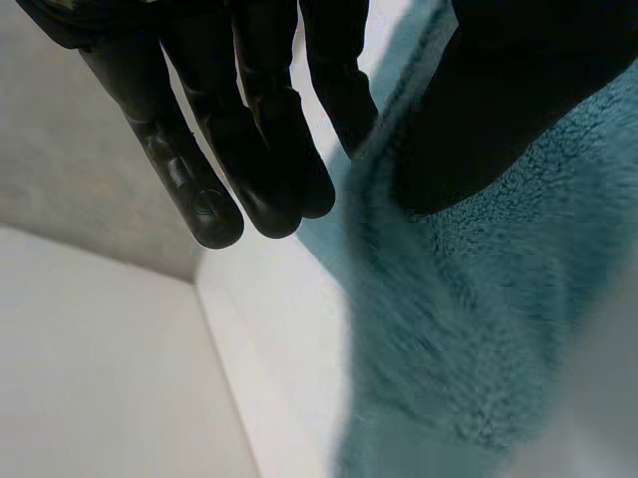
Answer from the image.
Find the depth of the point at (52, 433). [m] About 0.328 m.
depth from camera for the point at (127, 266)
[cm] 58.6 cm from the camera.
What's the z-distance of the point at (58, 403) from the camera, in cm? It's roughly 35.1 cm from the lens.
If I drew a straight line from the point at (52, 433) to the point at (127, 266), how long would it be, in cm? Around 29.4 cm.
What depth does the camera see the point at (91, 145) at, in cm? Maybe 55.4 cm.
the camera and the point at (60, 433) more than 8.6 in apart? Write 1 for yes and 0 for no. 1
